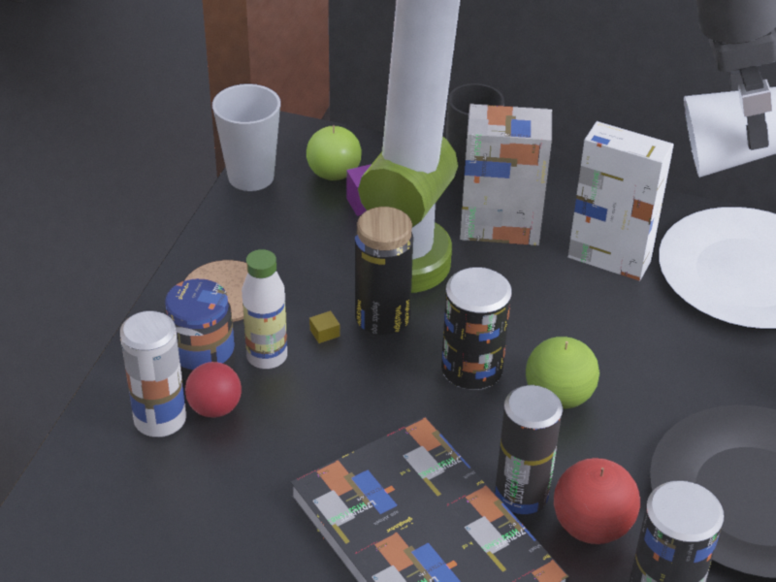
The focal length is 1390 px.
depth offset the spot at pixel [281, 100] relative to the bottle near [264, 311] ... 1.51 m
the spot at pixel [365, 112] depth value ... 2.16 m
the spot at pixel [618, 526] depth from viewpoint ... 1.28 m
the can near [153, 373] camera distance ... 1.35 m
depth of the spot at pixel [358, 208] ... 1.67 m
